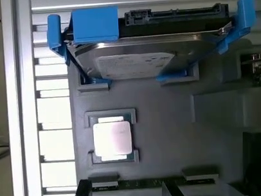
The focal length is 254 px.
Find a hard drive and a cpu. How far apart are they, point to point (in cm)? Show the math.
Hard drive: at (147, 55), depth ≈ 17.7 cm
Cpu: at (112, 137), depth ≈ 28.2 cm
Gap in the image plane ≈ 7.1 cm
Depth gap = 28.2 - 17.7 = 10.5 cm
Distance = √(gap in the image plane² + depth gap²) = √(7.1² + 10.5²) = 12.7 cm
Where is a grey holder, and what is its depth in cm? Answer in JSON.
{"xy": [159, 131], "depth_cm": 29.4}
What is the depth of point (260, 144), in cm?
23.3
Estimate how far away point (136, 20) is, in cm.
14.7
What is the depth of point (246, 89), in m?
0.162
